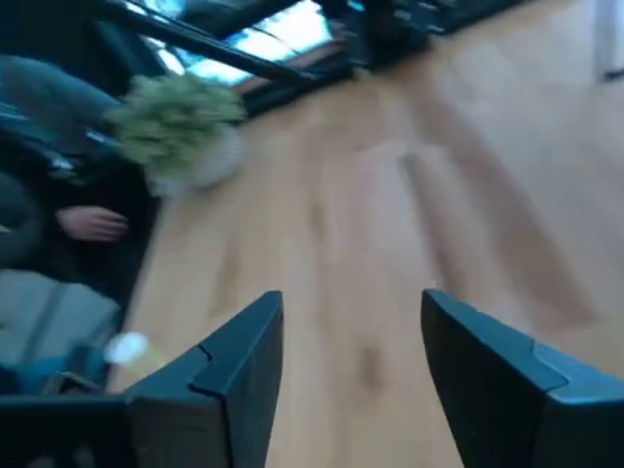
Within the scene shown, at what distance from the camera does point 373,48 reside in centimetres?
58.3

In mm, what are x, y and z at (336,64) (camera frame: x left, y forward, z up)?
(-34, 597, 241)

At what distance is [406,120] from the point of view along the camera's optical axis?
1.573 ft

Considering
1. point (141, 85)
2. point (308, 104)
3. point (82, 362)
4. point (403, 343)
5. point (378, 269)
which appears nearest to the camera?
point (403, 343)

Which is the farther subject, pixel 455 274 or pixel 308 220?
pixel 308 220

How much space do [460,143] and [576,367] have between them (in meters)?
0.382

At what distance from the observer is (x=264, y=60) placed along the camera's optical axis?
0.587m

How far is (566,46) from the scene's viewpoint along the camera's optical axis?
0.449m

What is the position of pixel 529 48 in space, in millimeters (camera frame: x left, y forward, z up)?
(-248, 472, 211)

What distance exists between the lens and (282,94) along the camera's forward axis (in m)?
0.623

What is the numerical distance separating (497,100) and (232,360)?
17.77 inches

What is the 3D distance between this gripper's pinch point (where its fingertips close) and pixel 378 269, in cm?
24.9

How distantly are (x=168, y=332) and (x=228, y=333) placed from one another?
361 mm

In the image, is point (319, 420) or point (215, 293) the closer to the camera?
point (319, 420)

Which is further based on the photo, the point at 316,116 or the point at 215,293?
the point at 316,116

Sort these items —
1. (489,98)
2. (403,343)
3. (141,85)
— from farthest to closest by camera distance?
(141,85) → (489,98) → (403,343)

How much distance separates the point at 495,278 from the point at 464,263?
1.08 inches

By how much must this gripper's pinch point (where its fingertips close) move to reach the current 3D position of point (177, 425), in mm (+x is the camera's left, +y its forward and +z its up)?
(27, -65, -1)

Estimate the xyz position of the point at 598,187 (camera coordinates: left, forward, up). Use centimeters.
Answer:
(-22.1, 31.8, 3.6)

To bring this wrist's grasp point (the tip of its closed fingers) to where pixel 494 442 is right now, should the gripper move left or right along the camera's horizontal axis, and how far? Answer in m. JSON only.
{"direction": "right", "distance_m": 0.019}

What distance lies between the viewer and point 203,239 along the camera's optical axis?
0.486 m

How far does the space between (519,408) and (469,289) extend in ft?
0.847

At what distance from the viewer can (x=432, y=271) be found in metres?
0.331

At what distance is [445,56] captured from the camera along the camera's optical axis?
53.5 cm

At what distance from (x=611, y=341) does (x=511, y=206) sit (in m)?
0.130

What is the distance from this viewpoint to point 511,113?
0.414 metres

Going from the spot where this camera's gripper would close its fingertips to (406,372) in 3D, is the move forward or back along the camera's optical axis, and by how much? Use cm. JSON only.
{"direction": "forward", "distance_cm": 17.7}
